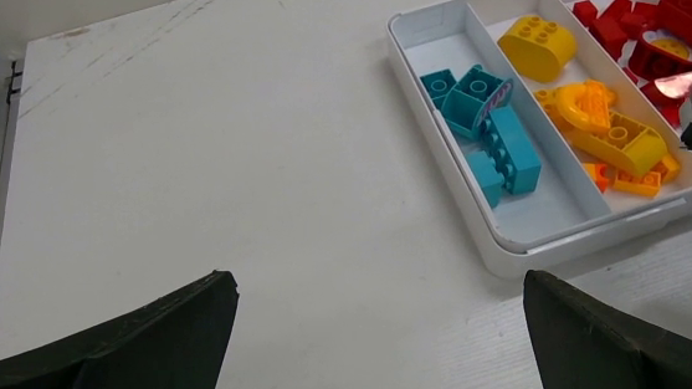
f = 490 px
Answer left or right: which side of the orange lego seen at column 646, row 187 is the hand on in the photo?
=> left
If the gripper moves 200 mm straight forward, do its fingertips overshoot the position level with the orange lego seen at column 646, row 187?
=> yes
